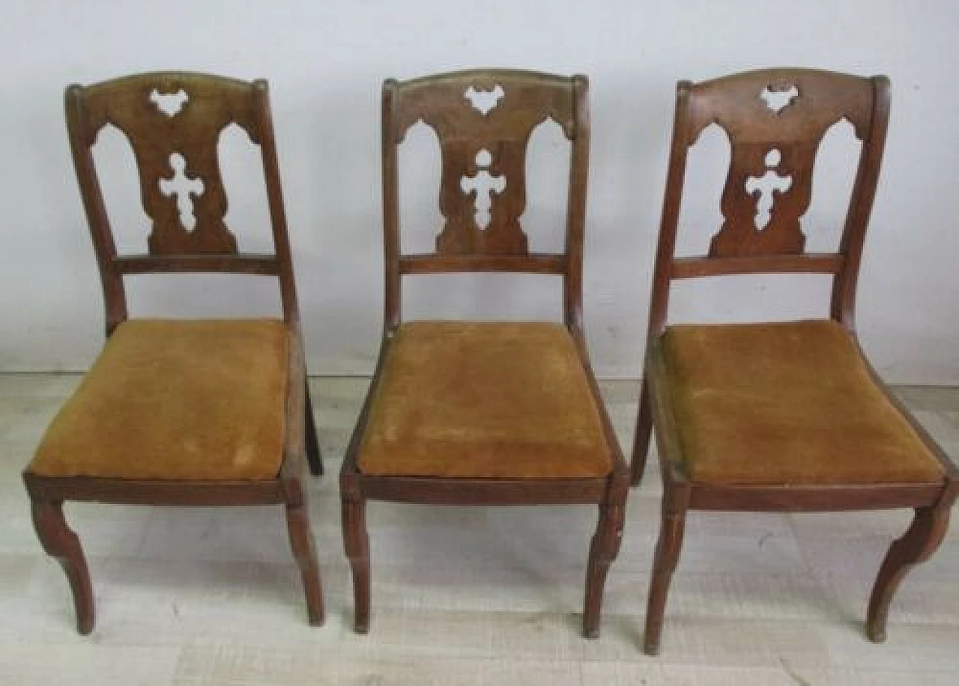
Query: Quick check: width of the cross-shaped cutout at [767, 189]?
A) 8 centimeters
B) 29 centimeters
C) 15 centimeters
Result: A) 8 centimeters
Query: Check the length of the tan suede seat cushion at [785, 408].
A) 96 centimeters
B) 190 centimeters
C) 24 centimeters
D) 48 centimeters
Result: D) 48 centimeters
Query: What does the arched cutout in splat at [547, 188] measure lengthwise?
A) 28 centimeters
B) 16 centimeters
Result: A) 28 centimeters
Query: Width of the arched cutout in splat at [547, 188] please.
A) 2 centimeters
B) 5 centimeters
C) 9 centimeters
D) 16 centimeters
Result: C) 9 centimeters
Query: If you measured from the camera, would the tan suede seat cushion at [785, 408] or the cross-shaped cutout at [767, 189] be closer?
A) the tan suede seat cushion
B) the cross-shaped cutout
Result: A) the tan suede seat cushion
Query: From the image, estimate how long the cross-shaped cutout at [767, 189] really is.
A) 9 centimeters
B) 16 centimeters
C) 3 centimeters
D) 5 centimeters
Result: B) 16 centimeters
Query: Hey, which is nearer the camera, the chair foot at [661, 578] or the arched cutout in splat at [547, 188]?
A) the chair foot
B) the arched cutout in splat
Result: A) the chair foot
